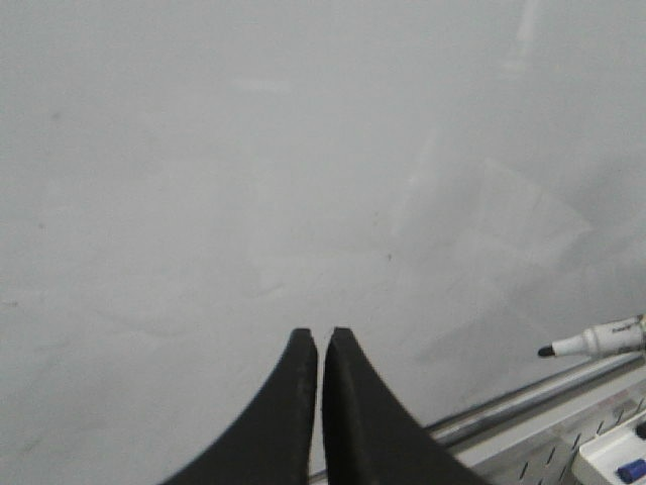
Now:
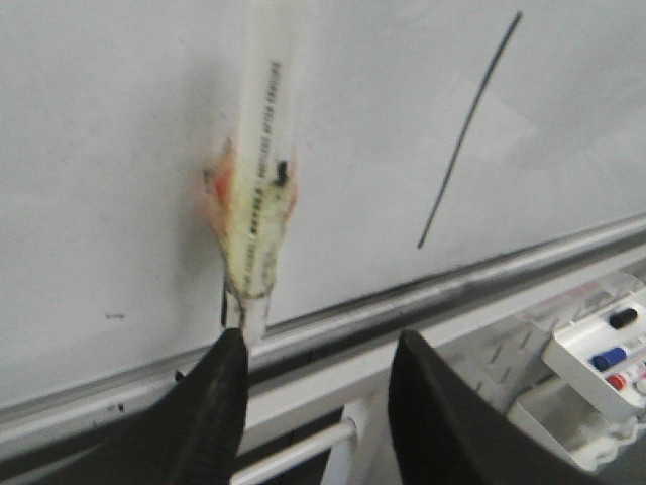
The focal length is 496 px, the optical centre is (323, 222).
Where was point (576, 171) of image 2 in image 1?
[562, 325]
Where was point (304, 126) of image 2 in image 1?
hidden
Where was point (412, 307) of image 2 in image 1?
[438, 442]
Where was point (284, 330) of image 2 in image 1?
hidden
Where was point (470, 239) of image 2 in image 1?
[480, 386]
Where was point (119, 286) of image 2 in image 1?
hidden
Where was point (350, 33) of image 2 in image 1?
[376, 289]
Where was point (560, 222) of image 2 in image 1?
[558, 362]
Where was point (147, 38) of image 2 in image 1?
[268, 321]
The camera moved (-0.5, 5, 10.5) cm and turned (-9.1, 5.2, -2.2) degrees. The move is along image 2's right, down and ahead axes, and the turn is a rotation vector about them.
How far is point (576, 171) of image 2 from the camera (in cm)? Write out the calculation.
Same point in image 1: (562, 325)
Lens distortion: small
Without the rotation = (562, 325) rotated by (9.1, -5.2, 2.2) degrees = (502, 250)
Disparity in y = 250 - 171 = 79 px
Pixels from centre = 250 - 222 = 28 px
Depth = (focal length * move down - pixels from centre * move ahead) / disparity = (496 * 5 - 28 * 10.5) / 79 = (2480 - 294) / 79 = 2186 / 79 = 27.7 cm
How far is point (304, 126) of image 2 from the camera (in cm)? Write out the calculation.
Same point in image 1: hidden, so can't triangulate
Estimated depth ≈ 15.6 cm
